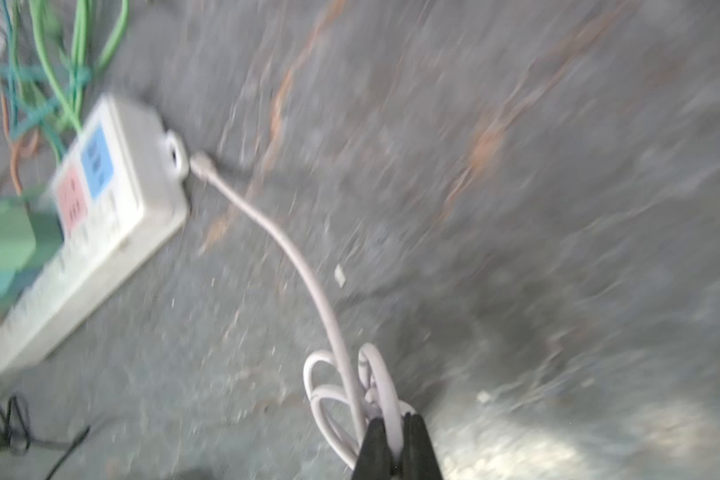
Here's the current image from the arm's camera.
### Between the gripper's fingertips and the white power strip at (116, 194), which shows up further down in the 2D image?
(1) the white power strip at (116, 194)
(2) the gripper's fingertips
(2)

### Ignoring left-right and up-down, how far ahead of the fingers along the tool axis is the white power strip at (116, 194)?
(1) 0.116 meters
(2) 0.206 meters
(1)

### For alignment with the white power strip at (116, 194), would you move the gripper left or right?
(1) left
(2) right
(1)

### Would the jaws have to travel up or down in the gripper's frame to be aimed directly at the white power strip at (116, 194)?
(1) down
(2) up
(2)

